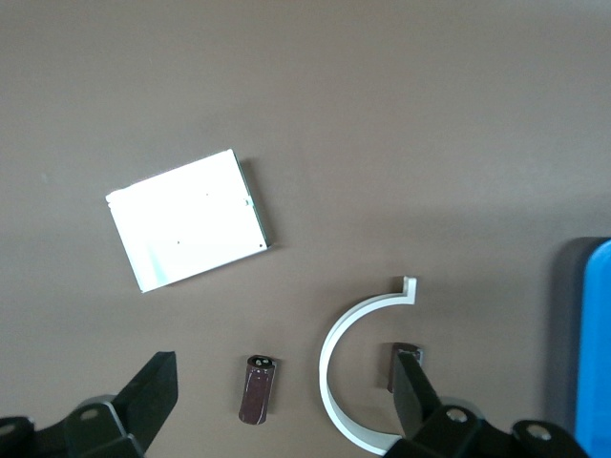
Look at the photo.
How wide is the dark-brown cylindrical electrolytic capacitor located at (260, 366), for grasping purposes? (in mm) 27
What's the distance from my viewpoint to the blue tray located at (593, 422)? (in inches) 15.2
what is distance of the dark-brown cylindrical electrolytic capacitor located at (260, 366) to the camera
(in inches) 14.7
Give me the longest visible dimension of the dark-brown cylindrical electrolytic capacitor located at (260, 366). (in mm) 66
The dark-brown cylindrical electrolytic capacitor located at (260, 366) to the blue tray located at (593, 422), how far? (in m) 0.353
